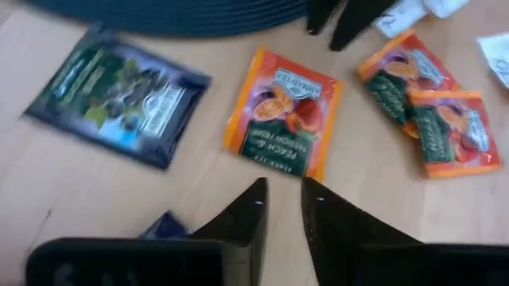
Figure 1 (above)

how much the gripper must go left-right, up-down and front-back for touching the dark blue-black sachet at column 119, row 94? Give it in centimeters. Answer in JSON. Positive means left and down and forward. {"left_cm": 8.8, "down_cm": -3.3, "forward_cm": 4.9}
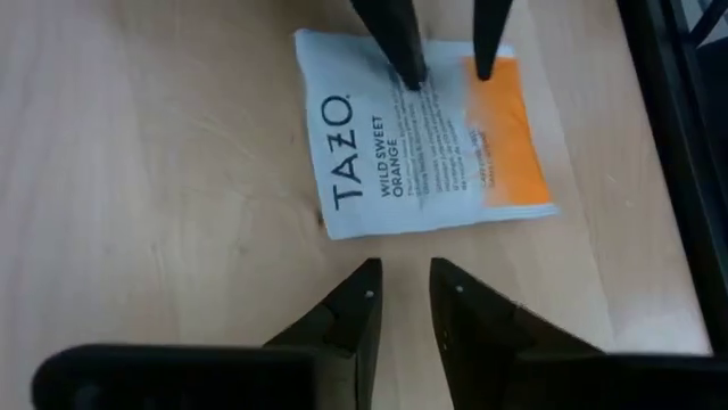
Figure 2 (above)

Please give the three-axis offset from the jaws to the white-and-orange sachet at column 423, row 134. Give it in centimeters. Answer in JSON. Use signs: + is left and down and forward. {"left_cm": -0.8, "down_cm": -3.7, "forward_cm": 2.1}
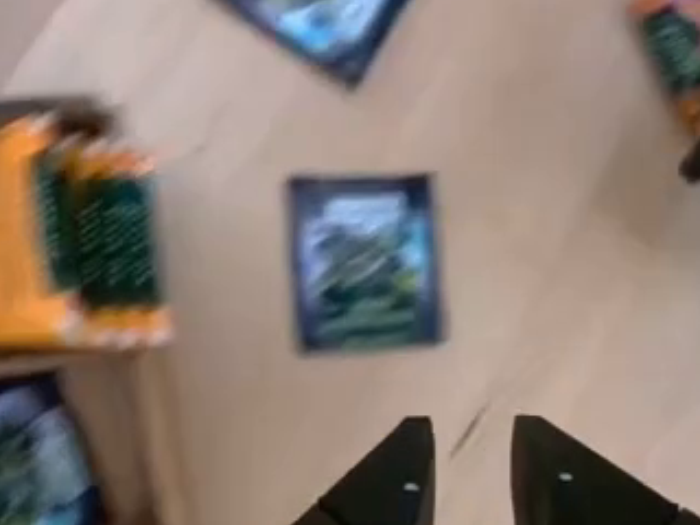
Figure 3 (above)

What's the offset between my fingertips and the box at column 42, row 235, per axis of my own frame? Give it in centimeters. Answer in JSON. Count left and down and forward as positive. {"left_cm": 11.2, "down_cm": -1.0, "forward_cm": 10.8}
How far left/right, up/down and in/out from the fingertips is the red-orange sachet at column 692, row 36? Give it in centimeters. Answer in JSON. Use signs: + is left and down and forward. {"left_cm": -14.0, "down_cm": -7.2, "forward_cm": 28.1}
